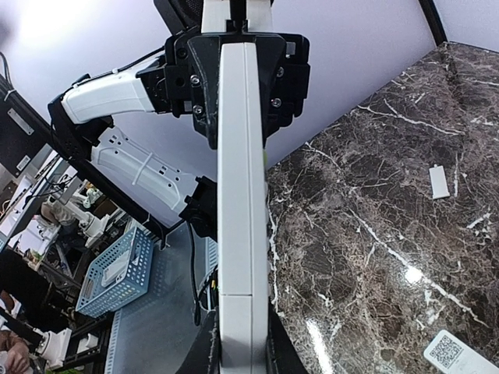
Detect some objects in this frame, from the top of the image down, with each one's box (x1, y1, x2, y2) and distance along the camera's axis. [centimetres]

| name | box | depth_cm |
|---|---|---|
| white tag with QR code | [16, 155, 31, 171] | 63.2 |
| small white rectangular block | [430, 165, 450, 199] | 32.4 |
| light blue plastic basket | [76, 228, 154, 318] | 63.1 |

